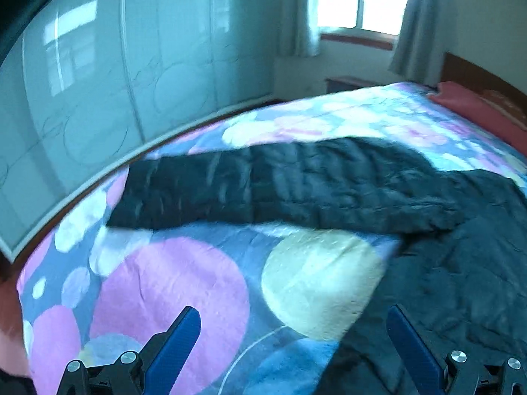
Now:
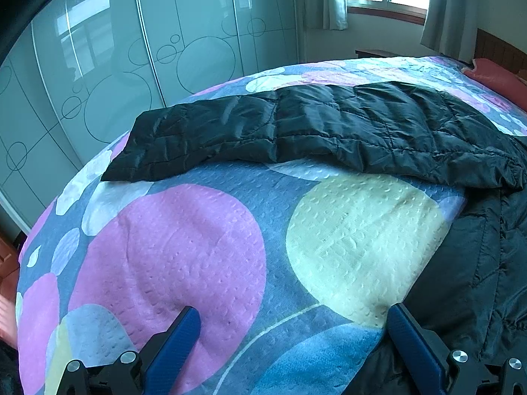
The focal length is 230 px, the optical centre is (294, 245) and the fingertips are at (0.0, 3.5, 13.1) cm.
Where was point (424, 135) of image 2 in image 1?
[369, 193]
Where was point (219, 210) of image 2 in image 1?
[211, 260]
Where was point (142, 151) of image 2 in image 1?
[139, 202]
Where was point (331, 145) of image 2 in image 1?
[293, 211]
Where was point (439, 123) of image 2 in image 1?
[385, 179]
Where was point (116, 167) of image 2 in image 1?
[117, 215]
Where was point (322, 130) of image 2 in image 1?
[286, 196]
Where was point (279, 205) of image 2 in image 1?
[255, 257]
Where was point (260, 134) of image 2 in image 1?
[239, 199]
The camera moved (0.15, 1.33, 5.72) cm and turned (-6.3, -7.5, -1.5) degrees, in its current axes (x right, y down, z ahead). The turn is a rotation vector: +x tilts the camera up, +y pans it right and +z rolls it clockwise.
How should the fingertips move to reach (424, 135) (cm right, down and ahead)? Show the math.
Match in image 1: (369, 193)
Lens distortion: too large to triangulate
Depth: about 15.4 cm
Right of the camera: about 10.9 cm
Down from the camera: about -9.2 cm
Offset = (right, down, depth) - fingertips = (10.9, -9.2, 15.4) - (0.0, 3.5, 13.1) = (10.9, -12.7, 2.3) cm
Between the fingers? no
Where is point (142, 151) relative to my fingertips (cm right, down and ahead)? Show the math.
Match in image 1: (139, 202)
Lens distortion: too large to triangulate
Depth: about 17.7 cm
Right of the camera: about -15.1 cm
Down from the camera: about -9.3 cm
Offset = (right, down, depth) - fingertips = (-15.1, -9.3, 17.7) - (0.0, 3.5, 13.1) = (-15.1, -12.8, 4.6) cm
Between the fingers? no
